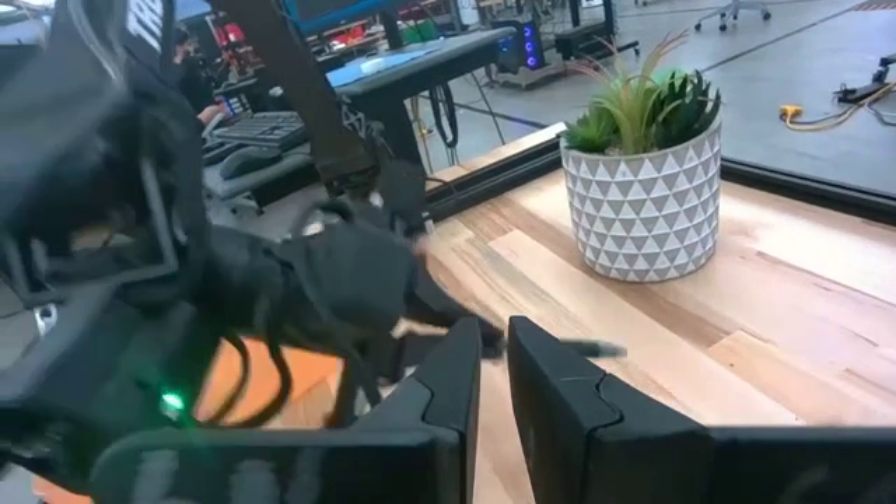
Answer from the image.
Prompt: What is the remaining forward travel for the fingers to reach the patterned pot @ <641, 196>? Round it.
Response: 26 cm

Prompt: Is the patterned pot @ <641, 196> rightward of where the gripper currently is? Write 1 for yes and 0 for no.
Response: 1

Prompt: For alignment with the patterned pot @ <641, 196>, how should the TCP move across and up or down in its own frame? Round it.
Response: right: 14 cm and down: 3 cm

